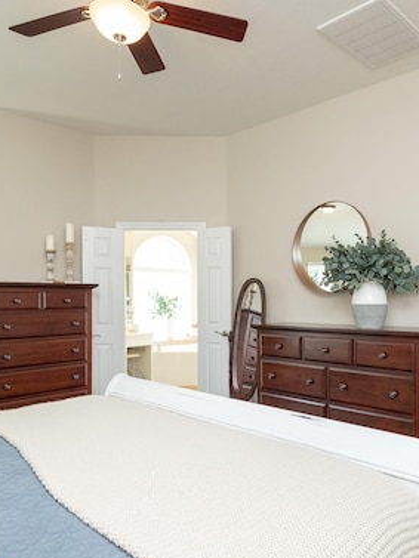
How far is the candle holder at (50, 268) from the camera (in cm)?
420.3
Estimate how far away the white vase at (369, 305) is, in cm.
313.9
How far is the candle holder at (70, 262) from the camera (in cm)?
418.8
